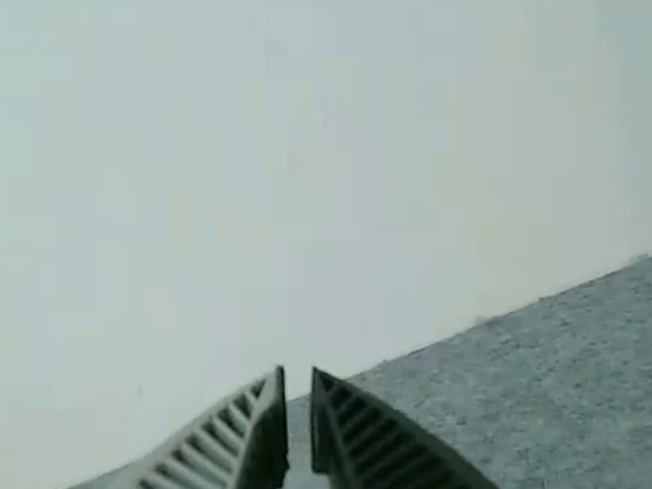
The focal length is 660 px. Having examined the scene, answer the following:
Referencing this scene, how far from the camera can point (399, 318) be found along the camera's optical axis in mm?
475

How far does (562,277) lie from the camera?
0.468 m

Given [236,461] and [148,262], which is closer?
[236,461]

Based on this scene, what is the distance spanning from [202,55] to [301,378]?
233mm

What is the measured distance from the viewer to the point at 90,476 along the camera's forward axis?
1.660ft

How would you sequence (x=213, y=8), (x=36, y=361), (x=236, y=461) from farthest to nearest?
1. (x=36, y=361)
2. (x=213, y=8)
3. (x=236, y=461)

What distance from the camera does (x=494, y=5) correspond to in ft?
1.373

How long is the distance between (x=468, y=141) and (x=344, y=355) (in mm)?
175

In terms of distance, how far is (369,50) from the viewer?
16.69 inches

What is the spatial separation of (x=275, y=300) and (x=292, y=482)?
129 mm

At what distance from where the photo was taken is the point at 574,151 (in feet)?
1.462

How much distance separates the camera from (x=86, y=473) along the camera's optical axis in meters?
0.505

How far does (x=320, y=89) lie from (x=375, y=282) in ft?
0.449

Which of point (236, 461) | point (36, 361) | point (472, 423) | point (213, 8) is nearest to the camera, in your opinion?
point (236, 461)

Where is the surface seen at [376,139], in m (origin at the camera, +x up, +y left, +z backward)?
(0.069, -0.034, -0.440)

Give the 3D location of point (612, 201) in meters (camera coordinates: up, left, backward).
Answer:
(0.030, -0.199, -0.455)

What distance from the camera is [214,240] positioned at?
457 mm

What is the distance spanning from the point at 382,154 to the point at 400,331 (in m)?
0.129

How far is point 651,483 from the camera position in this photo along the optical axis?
10.96 inches

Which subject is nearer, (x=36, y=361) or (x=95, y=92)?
(x=95, y=92)

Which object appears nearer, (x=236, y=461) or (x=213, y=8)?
(x=236, y=461)

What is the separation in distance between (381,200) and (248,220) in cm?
9.1

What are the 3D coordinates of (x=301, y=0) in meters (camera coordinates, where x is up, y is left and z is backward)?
(0.149, 0.015, -0.415)
